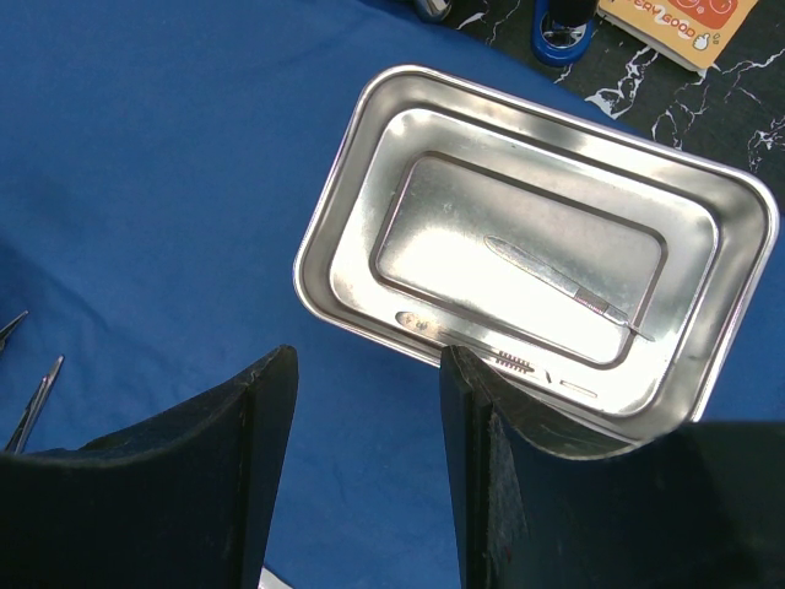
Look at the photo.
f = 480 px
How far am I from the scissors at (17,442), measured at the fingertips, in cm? 35.7 cm
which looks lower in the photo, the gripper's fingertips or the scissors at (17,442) the scissors at (17,442)
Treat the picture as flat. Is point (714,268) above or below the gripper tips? above
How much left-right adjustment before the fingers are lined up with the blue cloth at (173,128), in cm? left by 14.7 cm
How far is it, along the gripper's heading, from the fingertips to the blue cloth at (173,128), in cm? 23.7 cm
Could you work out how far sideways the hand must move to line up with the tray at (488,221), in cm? right by 7.3 cm
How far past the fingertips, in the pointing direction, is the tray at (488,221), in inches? 6.1 in
